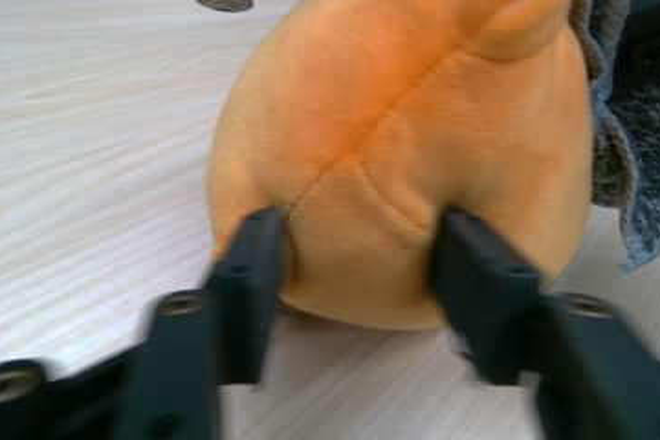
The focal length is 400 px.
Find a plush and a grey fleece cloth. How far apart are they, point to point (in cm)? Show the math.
Plush: pixel (406, 112), depth ≈ 8.6 cm
Grey fleece cloth: pixel (653, 125), depth ≈ 12.3 cm
Difference across the image ≈ 8.5 cm
Depth difference = 12.3 - 8.6 = 3.7 cm
Straight-line distance = √(difference across the image² + depth difference²) = √(8.5² + 3.7²) = 9.3 cm
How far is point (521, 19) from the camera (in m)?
0.070
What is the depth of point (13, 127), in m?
0.191
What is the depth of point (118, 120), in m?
0.209
